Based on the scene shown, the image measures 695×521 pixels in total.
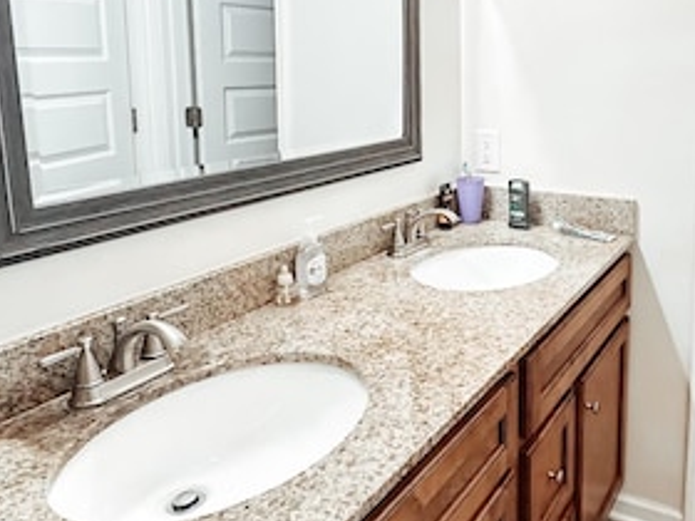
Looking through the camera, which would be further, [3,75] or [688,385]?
[688,385]

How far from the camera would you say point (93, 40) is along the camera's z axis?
1.07 m

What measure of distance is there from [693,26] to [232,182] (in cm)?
118

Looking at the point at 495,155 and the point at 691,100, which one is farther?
the point at 495,155

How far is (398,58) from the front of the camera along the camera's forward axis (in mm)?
1666

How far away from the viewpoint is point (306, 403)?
1166 millimetres

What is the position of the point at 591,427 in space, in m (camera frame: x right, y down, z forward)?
(0.61, 0.41, 1.56)

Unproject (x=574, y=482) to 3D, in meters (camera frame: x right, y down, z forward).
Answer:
(0.54, 0.52, 1.50)

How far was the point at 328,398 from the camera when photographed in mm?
1143

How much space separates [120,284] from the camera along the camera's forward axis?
46.5 inches

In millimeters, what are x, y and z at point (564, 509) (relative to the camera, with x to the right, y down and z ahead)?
(509, 563, 1475)

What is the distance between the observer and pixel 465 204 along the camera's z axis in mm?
1866

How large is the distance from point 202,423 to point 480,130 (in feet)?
3.87

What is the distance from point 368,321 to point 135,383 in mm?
393

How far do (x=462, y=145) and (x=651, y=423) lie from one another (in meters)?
1.00

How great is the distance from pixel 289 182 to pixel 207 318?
1.07 feet

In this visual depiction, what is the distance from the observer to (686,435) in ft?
5.68

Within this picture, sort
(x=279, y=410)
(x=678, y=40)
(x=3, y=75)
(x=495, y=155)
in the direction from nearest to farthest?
(x=3, y=75) → (x=279, y=410) → (x=678, y=40) → (x=495, y=155)

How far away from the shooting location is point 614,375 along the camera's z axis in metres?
1.67

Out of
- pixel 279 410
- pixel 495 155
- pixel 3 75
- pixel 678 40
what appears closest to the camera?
pixel 3 75

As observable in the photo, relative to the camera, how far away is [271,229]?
55.8 inches

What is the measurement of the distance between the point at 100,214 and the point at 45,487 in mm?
397

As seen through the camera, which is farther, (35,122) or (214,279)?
(214,279)
